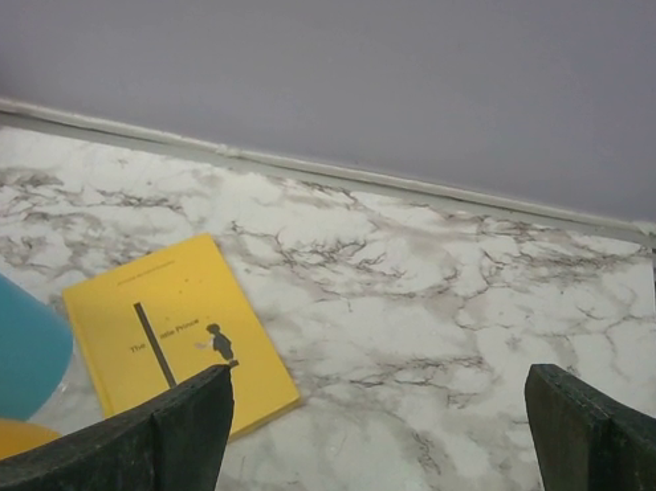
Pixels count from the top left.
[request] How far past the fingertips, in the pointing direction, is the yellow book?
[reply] 22.8 centimetres
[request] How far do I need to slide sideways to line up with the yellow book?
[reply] 20.8 centimetres to the left
